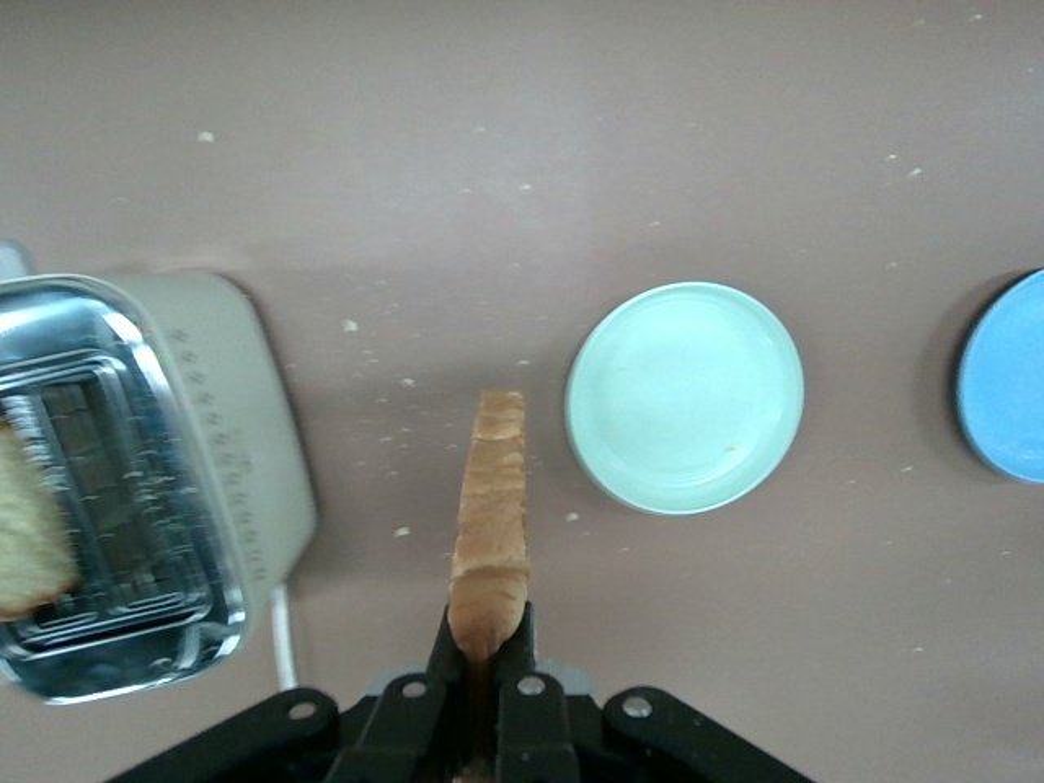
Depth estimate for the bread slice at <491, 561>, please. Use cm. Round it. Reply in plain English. Along the camera's viewing axis, the bread slice at <491, 561> is 14 cm out.
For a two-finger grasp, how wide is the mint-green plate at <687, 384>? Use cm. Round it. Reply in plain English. Edge to edge, the mint-green plate at <687, 384> spans 20 cm.
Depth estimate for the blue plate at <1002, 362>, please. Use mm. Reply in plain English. The blue plate at <1002, 362> appears at a camera distance of 553 mm.
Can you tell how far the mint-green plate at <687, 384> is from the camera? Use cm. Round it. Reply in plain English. The camera sees the mint-green plate at <687, 384> at a depth of 54 cm.
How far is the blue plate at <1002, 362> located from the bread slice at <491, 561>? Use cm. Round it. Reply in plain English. Taking depth into account, the blue plate at <1002, 362> and the bread slice at <491, 561> are 60 cm apart.
